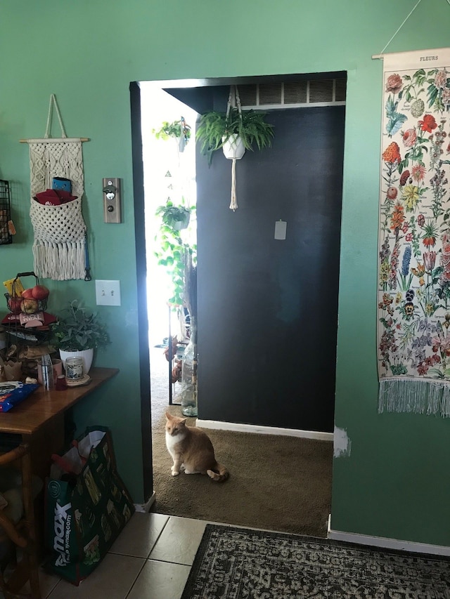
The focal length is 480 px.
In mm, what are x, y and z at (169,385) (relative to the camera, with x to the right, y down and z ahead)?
(-451, 697, 3898)

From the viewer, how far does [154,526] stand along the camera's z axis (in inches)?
90.9

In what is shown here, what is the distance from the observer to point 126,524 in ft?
7.59

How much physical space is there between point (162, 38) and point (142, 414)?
1.69 meters

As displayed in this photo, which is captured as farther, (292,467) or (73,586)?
(292,467)

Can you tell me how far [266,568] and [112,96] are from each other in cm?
213

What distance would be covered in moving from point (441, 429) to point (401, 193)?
100 centimetres

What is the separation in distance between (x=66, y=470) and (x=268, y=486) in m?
1.15

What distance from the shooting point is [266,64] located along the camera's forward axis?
1935 mm

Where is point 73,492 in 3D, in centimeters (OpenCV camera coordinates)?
(-59, 76, 190)

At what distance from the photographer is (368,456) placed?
2.12 m

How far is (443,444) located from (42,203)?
6.68ft

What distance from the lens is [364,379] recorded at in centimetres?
206

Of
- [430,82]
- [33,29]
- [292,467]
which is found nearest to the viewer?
[430,82]

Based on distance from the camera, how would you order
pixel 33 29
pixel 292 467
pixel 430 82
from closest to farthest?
pixel 430 82, pixel 33 29, pixel 292 467

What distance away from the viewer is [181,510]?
2.46 meters

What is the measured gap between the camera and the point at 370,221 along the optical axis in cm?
195

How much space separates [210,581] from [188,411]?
165 centimetres

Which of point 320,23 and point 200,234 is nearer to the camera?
point 320,23

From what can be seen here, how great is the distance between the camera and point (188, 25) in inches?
78.0

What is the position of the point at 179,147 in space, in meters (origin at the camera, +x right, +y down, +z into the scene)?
(-0.33, -1.13, 3.57)

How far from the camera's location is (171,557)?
6.90ft

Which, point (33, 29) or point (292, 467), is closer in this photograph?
point (33, 29)
